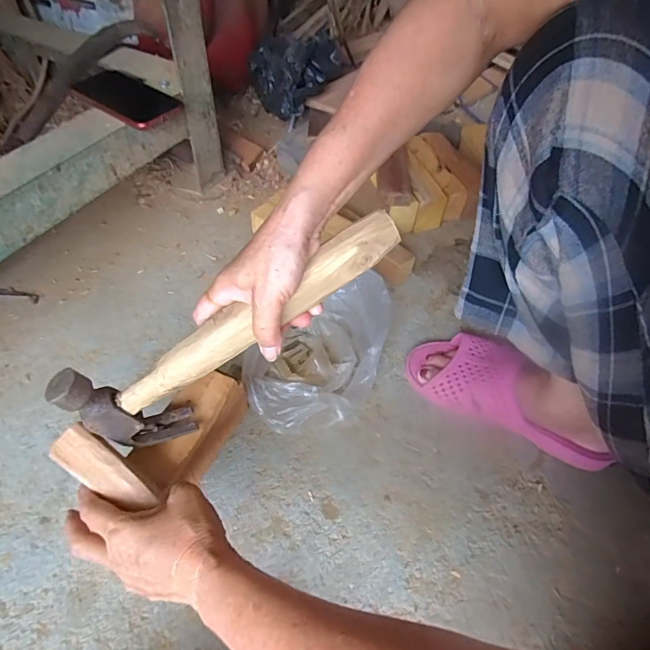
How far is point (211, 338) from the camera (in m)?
0.361
